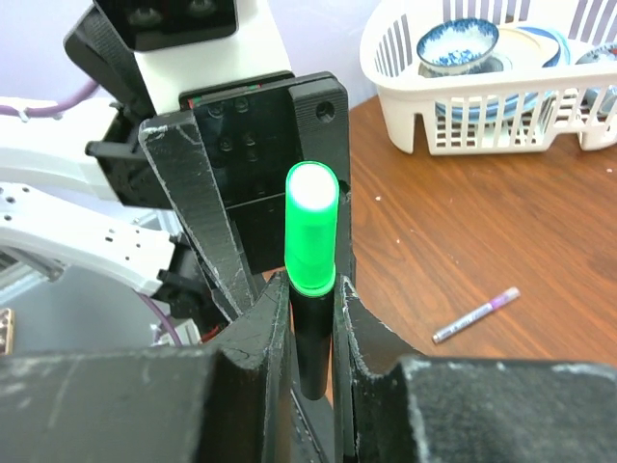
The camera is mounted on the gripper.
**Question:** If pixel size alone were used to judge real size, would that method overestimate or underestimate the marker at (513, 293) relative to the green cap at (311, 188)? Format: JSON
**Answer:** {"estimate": "underestimate"}

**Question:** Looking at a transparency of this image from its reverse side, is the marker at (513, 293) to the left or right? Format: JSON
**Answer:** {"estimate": "left"}

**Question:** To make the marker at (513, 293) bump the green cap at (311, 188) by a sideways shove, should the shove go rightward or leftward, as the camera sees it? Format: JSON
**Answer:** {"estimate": "leftward"}

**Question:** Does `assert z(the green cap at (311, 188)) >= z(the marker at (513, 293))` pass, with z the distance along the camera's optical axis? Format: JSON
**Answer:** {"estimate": "no"}

